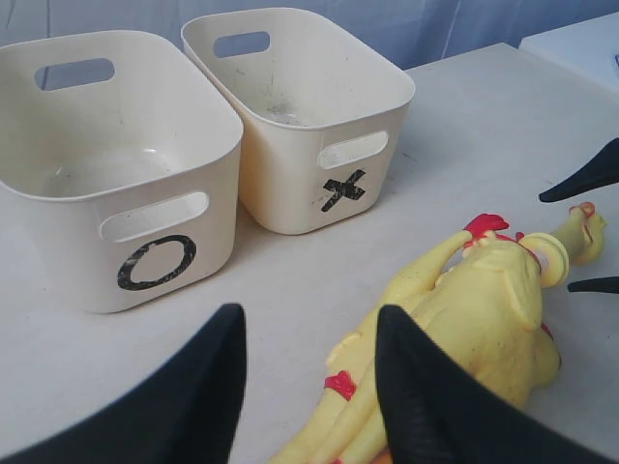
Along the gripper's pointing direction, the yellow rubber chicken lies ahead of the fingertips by 0.131 m.
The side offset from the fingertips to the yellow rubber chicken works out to 0.093 m right.
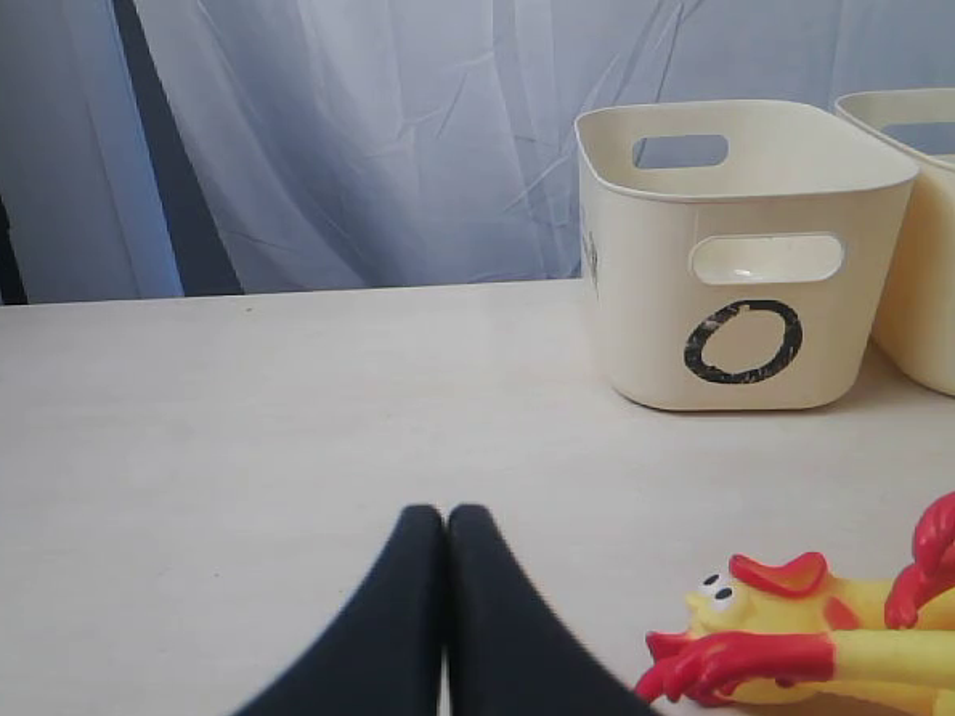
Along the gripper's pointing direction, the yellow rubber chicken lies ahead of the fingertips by 0.111 m.
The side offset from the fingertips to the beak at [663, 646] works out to 0.084 m right.
